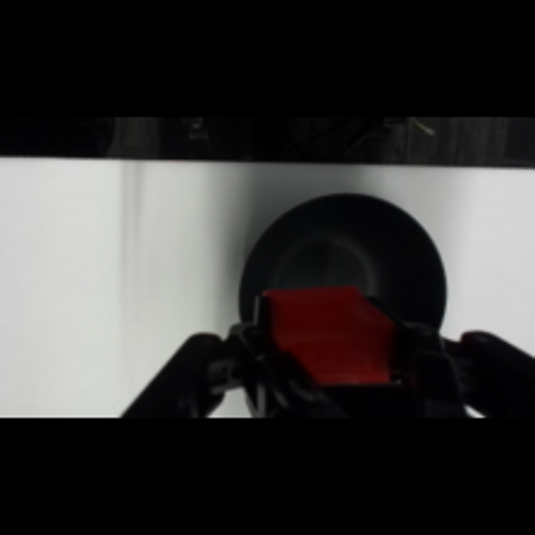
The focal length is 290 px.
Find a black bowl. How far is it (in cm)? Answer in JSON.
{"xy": [369, 244], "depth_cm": 28.4}
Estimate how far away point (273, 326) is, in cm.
12.4
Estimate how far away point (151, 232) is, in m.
0.29
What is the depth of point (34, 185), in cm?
28.1
